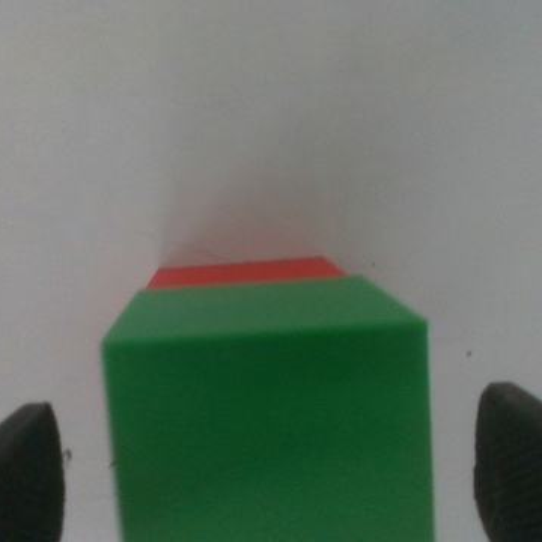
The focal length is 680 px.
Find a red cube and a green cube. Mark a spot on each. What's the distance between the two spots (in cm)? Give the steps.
Red cube: at (243, 271), depth ~ 18.5 cm
Green cube: at (270, 407), depth ~ 11.9 cm
Difference across the image ~ 2.4 cm
Depth difference = 18.5 - 11.9 = 6.6 cm
Total distance = sqrt(difference across the image**2 + depth difference**2) = sqrt(2.4**2 + 6.6**2) = 7.0 cm
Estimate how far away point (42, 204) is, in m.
0.183
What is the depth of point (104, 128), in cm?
18.2
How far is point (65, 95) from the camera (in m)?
0.180
